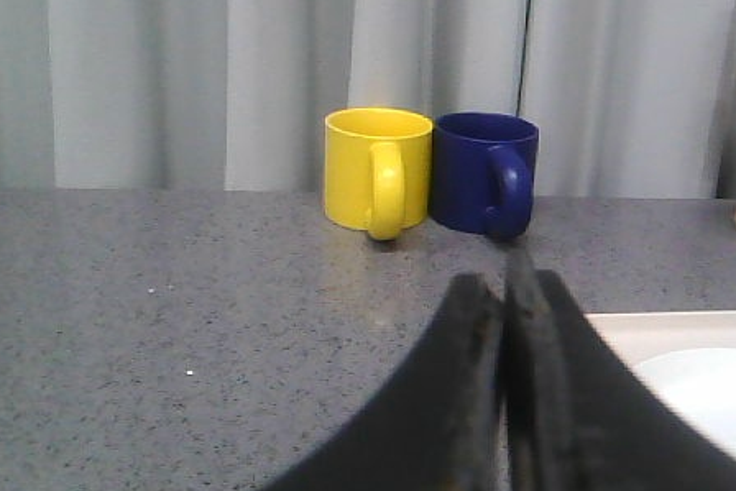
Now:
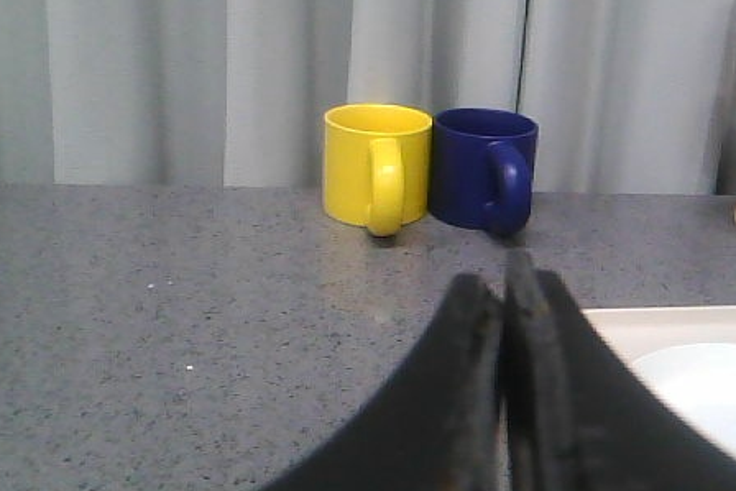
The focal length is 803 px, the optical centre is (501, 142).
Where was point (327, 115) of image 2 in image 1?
[328, 119]
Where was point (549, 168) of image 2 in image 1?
[550, 172]
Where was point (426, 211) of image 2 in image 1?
[427, 215]
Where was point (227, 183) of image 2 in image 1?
[227, 187]
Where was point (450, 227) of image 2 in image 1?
[451, 231]
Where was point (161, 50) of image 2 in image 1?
[162, 53]
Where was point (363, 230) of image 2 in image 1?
[364, 234]
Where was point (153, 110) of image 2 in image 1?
[154, 114]
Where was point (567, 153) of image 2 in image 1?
[568, 157]
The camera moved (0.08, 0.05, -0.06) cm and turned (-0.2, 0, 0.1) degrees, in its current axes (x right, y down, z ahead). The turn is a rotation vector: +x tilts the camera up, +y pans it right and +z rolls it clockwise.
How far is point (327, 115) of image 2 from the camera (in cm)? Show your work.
Match in image 1: (328, 119)
Lens distortion: small
Without the rotation = (328, 119) rotated by (0.2, 0, -0.1) degrees = (328, 116)
Parallax in x = 328 − 327 = 1 px, too small to triangulate
Depth by eye ≈ 65.6 cm
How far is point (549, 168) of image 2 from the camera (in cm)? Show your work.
Match in image 1: (550, 172)
Lens distortion: small
Without the rotation = (550, 172) rotated by (0.2, 0, -0.1) degrees = (550, 169)
Parallax in x = 550 − 549 = 1 px, too small to triangulate
Depth by eye ≈ 74.7 cm
